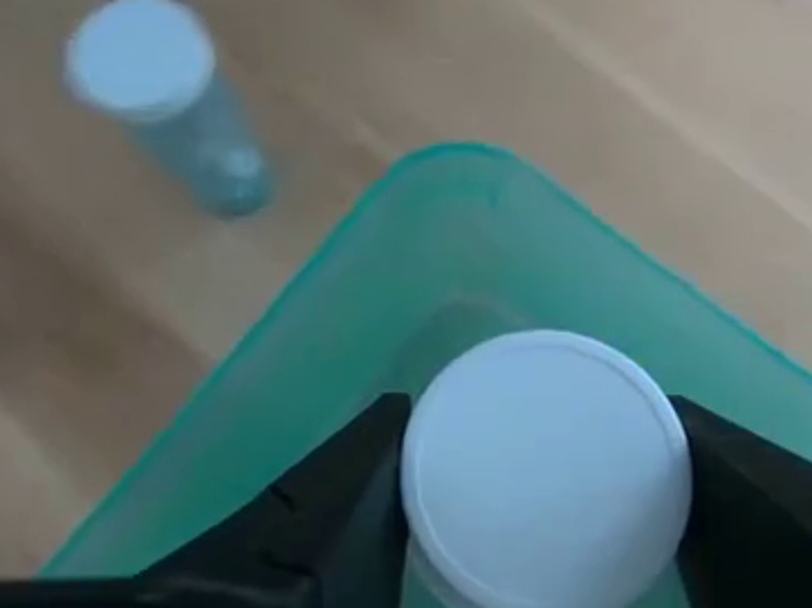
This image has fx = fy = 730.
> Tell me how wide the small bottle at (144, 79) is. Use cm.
2.6
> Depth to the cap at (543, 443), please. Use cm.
9.1
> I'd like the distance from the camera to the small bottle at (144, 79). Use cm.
14.8
